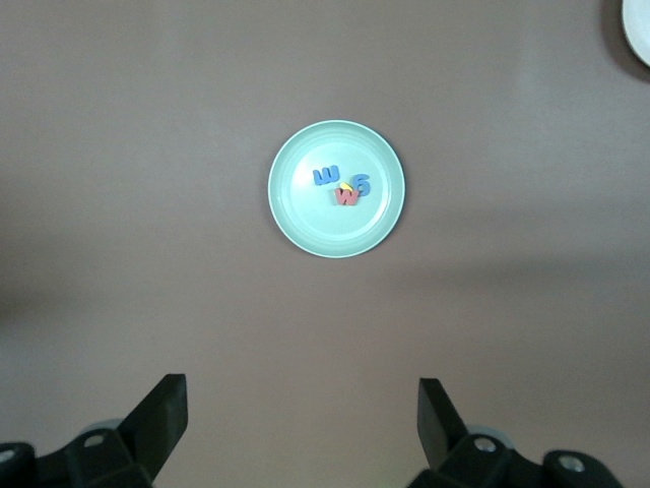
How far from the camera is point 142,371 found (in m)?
0.675

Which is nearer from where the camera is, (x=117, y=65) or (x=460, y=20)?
(x=460, y=20)

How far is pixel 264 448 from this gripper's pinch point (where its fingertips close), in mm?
599

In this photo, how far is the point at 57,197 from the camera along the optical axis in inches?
25.01

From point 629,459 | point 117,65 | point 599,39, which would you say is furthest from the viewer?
point 629,459

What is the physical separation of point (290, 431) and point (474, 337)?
347 millimetres

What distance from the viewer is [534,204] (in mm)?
582

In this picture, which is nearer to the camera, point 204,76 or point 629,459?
point 204,76

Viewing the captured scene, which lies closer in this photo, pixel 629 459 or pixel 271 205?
pixel 271 205

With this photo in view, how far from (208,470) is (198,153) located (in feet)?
1.805

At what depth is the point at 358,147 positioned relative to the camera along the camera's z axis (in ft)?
1.902

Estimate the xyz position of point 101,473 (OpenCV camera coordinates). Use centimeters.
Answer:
(-5.2, 5.1, 8.9)

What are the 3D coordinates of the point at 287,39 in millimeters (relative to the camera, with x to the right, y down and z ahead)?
(-59, -304, 570)

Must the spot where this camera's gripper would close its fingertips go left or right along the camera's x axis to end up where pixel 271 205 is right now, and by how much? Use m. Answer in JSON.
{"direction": "left", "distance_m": 0.073}

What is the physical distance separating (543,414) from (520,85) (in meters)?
0.512

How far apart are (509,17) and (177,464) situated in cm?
89.3

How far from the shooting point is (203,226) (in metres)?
0.625

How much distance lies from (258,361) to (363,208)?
30.6cm

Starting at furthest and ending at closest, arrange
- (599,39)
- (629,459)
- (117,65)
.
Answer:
1. (629,459)
2. (117,65)
3. (599,39)

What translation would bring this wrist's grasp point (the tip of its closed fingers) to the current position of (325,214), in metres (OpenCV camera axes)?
(0.006, -0.114, 0.436)

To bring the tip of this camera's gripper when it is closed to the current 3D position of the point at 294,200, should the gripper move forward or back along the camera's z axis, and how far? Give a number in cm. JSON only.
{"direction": "forward", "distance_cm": 43.6}

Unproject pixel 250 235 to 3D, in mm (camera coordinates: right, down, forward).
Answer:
(-123, -20, 621)

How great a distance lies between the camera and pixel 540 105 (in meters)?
0.559

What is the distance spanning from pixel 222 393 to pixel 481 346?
1.432ft

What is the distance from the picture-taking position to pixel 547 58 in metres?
0.548

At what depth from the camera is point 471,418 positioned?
2.110 feet

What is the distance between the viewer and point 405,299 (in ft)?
2.032
